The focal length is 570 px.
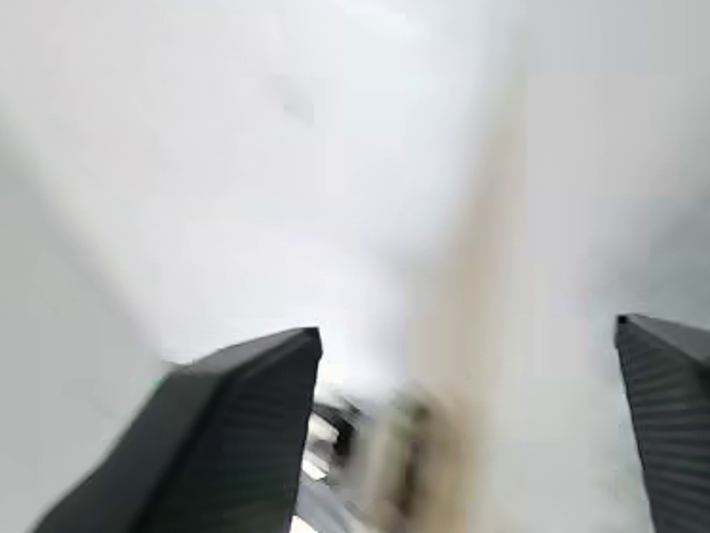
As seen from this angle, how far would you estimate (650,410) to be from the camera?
0.266ft

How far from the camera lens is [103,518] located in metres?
0.058

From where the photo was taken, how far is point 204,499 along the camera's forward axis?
65 mm

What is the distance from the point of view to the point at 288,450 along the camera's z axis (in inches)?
3.42

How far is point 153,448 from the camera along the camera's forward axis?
0.064 metres

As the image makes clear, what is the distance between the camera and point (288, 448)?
87 mm

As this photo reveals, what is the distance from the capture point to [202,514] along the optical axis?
2.56 inches
